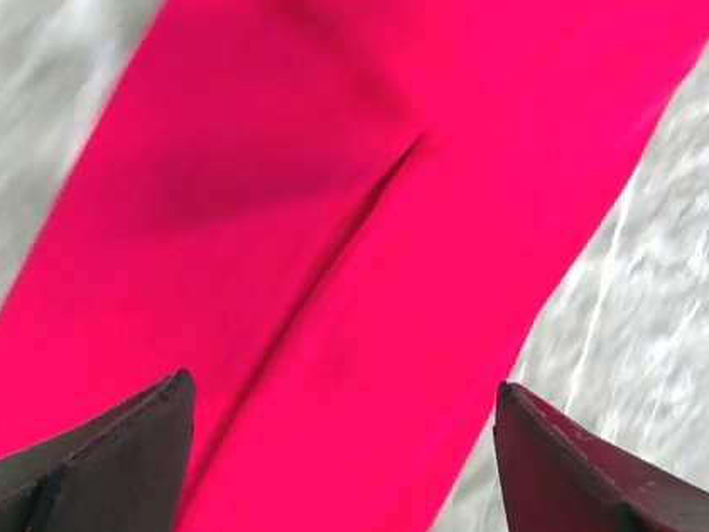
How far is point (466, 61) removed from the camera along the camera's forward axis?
10.58 inches

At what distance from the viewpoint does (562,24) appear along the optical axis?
285 mm

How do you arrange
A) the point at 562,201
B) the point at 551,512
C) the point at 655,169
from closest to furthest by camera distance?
1. the point at 551,512
2. the point at 562,201
3. the point at 655,169

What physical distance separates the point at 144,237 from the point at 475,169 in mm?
138

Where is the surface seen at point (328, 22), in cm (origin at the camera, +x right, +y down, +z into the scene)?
(-0.9, -8.6, 24.1)

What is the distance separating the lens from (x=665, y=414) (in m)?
0.395

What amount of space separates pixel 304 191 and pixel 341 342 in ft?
0.210

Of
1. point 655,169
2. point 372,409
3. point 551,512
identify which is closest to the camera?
point 551,512

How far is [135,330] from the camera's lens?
0.770ft

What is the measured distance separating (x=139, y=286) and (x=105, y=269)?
0.013 meters

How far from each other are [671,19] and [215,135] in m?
0.224

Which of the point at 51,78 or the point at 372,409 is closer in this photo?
the point at 51,78

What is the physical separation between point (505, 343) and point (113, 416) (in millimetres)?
229

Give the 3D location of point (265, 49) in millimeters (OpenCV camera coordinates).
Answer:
(-30, -74, 234)

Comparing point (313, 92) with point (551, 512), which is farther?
point (313, 92)

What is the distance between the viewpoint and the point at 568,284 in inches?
13.05

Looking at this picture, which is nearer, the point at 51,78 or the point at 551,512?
the point at 551,512

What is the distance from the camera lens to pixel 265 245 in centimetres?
24.9

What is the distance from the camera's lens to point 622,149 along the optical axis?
32.0 cm

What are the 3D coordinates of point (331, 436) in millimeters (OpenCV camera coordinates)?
(-10, 73, 280)

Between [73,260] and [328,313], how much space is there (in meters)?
0.096

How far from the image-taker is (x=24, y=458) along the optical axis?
0.313ft

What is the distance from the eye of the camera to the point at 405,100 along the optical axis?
260mm
